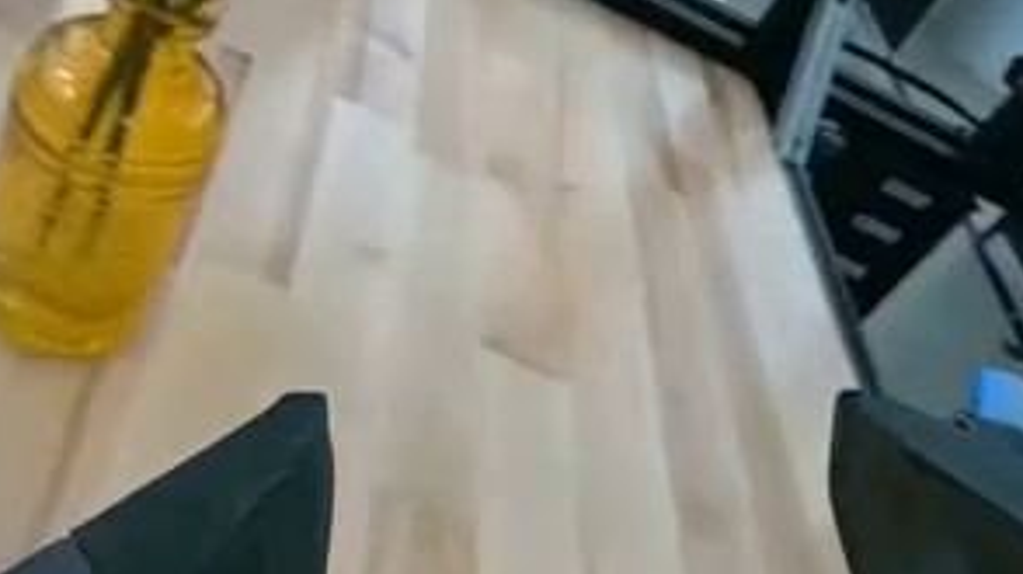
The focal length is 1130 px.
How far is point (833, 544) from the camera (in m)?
0.51
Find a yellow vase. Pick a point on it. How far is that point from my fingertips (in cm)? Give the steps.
Where the fingertips would meet: pixel (594, 443), depth ≈ 11.0 cm
Yellow vase: pixel (113, 126), depth ≈ 32.8 cm
Ahead = object depth - fingertip depth = 32.8 - 11.0 = 21.8 cm
Right of the fingertips ≈ -12.0 cm
Down from the fingertips ≈ -5.4 cm
Distance = √(ahead² + right² + down²) = √(21.8² + (-12.0)² + (-5.4)²) = 25.5 cm
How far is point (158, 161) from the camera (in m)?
0.34
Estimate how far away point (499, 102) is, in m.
0.65
